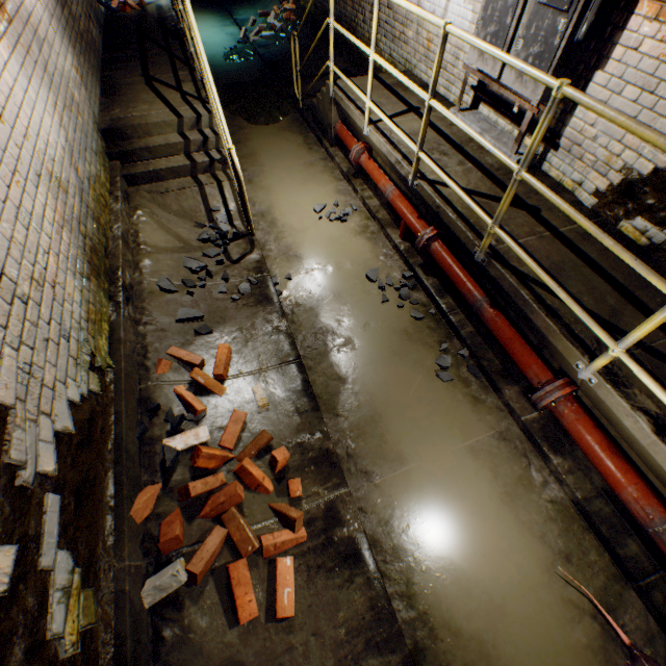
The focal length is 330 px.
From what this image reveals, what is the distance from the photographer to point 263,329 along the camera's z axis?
346 cm

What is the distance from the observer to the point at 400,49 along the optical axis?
17.7ft

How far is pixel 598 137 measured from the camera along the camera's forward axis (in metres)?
3.07

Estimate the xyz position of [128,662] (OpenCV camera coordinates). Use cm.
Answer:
(-100, 160, 162)

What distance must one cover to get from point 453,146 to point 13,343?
4.44 metres

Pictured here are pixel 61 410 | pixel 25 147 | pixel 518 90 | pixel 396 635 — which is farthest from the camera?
pixel 518 90

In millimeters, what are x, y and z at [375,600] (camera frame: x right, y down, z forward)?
(281, 1787, 2221)

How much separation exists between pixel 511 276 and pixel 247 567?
2.89m

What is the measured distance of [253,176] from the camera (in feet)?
17.5

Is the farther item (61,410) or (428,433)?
(428,433)

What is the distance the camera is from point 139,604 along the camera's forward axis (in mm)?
1846

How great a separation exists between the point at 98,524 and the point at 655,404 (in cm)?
343

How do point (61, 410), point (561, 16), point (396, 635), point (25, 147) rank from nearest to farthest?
point (61, 410) < point (396, 635) < point (25, 147) < point (561, 16)

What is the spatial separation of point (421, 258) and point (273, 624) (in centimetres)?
371

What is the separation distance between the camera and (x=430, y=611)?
2.29 meters

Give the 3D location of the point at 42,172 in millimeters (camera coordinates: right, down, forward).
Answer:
(-2103, -1163, 2408)

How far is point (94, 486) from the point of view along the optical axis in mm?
1927

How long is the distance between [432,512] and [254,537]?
4.51ft

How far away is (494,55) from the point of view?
7.36ft

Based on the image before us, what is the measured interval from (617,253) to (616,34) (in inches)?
89.7

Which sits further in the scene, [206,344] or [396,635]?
[206,344]

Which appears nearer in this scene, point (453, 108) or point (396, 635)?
point (396, 635)

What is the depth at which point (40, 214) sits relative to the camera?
2213 millimetres
